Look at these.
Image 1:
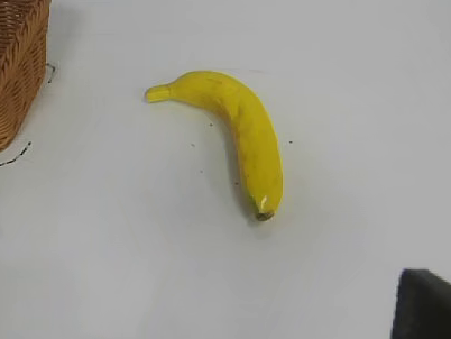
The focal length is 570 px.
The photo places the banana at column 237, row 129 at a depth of 0.482 metres.
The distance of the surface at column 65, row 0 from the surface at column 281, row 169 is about 0.415 metres.
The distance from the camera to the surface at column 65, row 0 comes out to 0.708 metres.
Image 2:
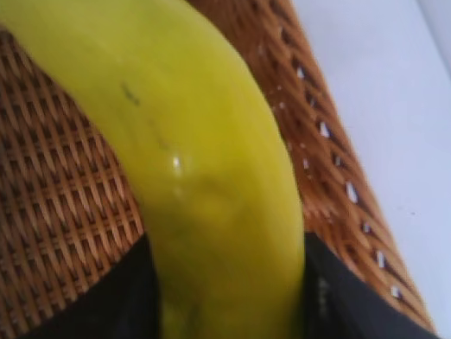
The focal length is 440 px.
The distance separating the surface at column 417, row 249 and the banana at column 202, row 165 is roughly 0.212 metres.
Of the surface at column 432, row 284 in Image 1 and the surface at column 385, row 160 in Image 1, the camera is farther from the surface at column 385, row 160 in Image 1.
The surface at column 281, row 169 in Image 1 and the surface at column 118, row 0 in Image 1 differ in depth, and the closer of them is the surface at column 281, row 169 in Image 1.
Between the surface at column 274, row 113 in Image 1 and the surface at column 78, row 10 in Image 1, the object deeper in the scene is the surface at column 78, row 10 in Image 1.
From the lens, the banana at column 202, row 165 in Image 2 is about 0.079 metres away.
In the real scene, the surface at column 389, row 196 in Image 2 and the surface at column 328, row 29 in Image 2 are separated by 0.098 metres, point to point.
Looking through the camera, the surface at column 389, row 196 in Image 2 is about 0.248 metres away.
